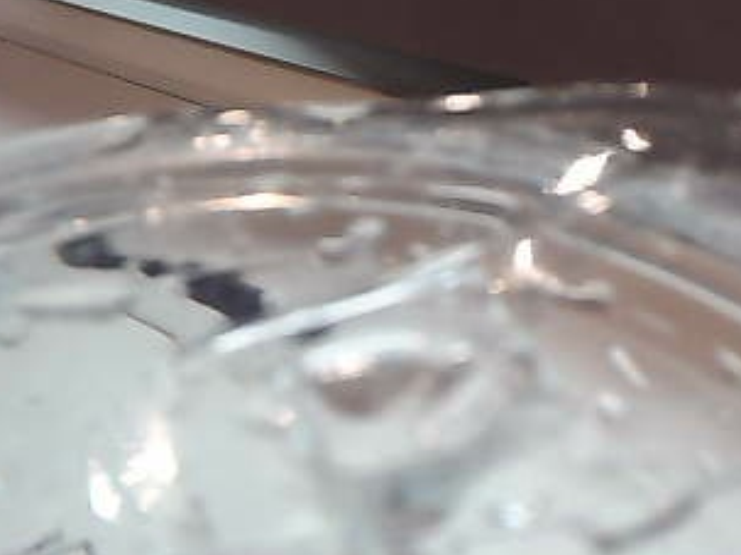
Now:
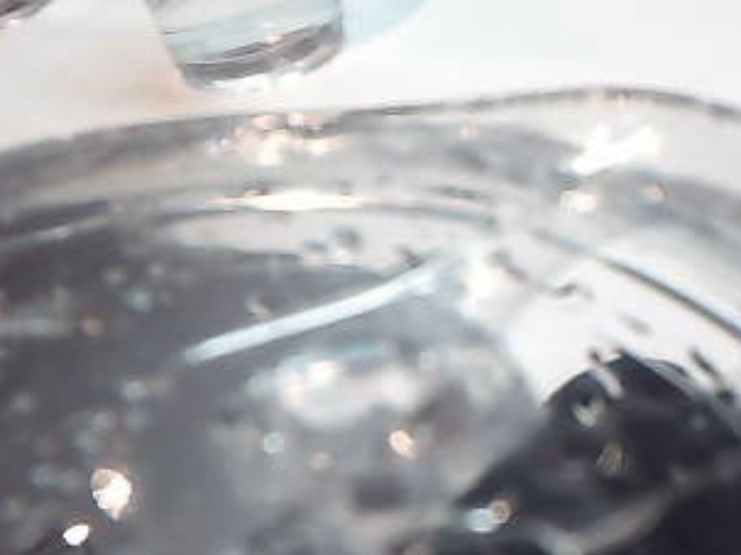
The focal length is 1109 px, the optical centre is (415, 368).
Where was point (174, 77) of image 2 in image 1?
out of view
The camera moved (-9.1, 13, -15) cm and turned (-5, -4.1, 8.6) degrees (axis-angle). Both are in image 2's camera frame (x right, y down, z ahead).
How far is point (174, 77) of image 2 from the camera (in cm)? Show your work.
In image 1: out of view, so can't triangulate
Estimated depth ≈ 42.7 cm
